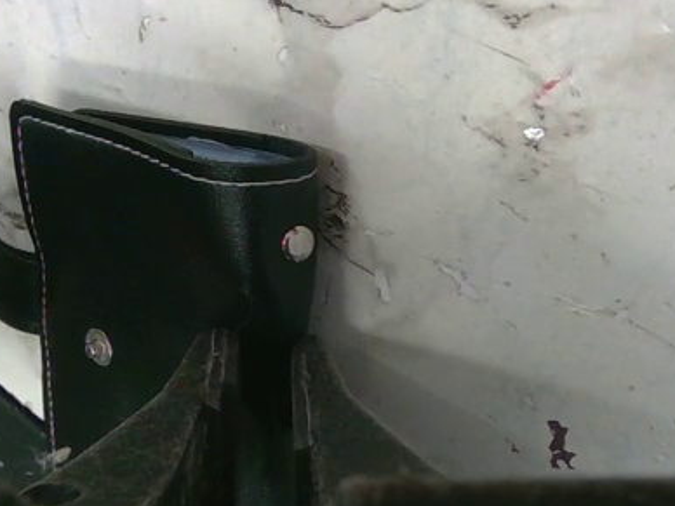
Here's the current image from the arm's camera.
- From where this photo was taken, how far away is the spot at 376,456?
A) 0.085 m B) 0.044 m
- A
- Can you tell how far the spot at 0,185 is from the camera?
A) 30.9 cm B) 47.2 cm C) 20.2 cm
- C
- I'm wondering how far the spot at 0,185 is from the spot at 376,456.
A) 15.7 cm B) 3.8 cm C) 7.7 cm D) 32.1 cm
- A
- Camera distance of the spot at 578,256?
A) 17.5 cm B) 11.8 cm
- B
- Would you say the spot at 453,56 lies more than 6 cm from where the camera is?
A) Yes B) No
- A
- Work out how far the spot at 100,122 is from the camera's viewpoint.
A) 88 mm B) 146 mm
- B
